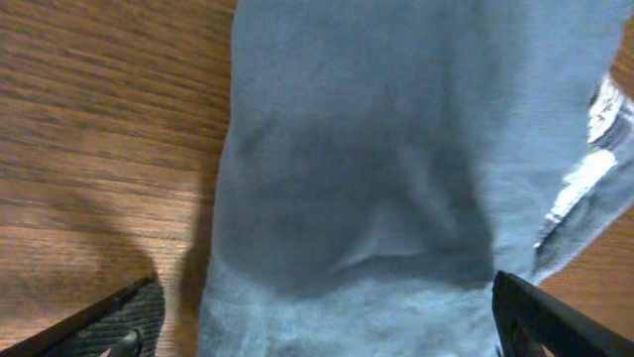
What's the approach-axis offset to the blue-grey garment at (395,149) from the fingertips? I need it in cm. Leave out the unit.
2.9
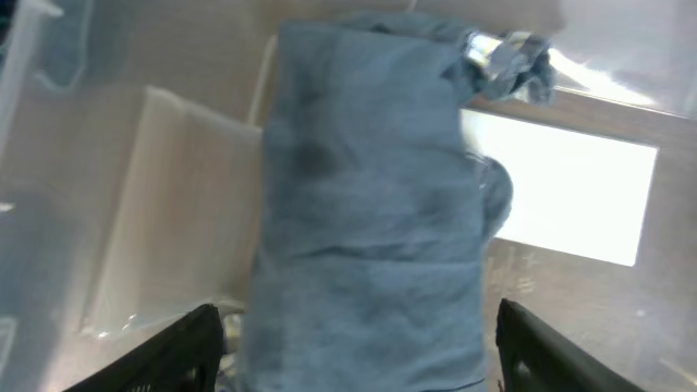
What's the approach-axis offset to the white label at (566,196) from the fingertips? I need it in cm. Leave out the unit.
12.9
